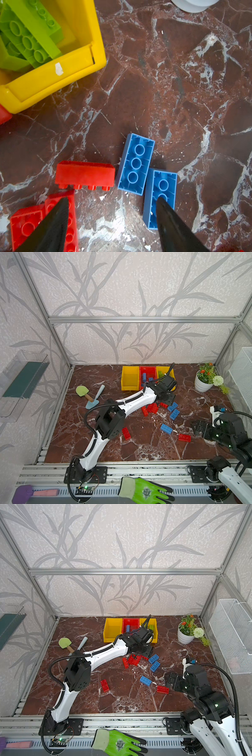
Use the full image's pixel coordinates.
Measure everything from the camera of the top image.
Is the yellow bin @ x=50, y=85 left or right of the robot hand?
left
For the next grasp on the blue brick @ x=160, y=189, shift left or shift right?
right
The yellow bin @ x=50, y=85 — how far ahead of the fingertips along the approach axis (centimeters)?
approx. 9.3cm
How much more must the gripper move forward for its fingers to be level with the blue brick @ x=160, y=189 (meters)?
approx. 0.060m
